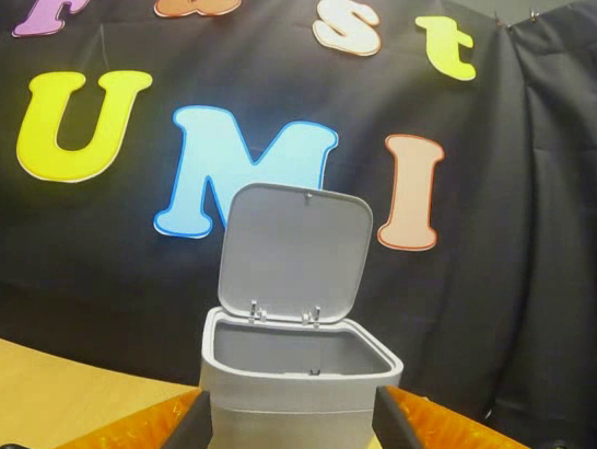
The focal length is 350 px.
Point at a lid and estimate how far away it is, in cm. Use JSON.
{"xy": [295, 248], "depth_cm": 47.2}
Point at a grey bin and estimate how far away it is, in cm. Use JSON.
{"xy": [295, 365], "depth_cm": 50.8}
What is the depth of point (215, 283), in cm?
69.7
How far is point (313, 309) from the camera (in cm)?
50.3
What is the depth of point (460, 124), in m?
0.81
